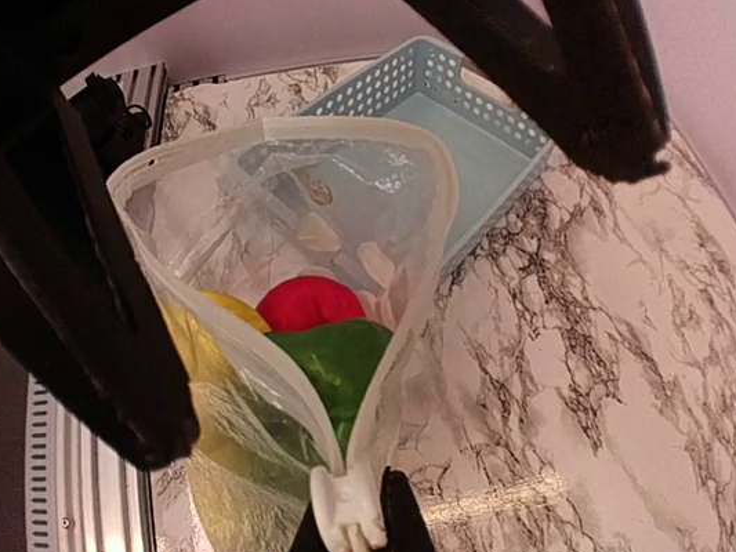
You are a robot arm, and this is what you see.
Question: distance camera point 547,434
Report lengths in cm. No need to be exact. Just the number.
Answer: 38

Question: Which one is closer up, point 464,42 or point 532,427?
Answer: point 464,42

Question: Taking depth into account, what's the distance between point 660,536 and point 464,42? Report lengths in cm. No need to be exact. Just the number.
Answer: 45

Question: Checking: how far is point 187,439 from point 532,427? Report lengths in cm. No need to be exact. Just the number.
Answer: 39

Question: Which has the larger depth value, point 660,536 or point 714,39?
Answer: point 714,39

